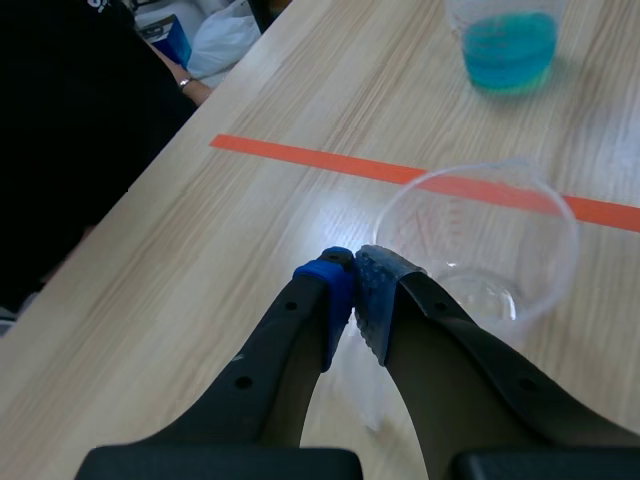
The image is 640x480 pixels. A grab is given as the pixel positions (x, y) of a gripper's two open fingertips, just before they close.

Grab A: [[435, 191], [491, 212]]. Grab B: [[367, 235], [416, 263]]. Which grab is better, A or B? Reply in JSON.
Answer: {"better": "B", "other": "misses"}

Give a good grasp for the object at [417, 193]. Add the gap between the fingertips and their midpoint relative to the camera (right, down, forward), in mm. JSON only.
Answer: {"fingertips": [[375, 228], [427, 250]], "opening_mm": 36, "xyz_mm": [46, -6, 236]}

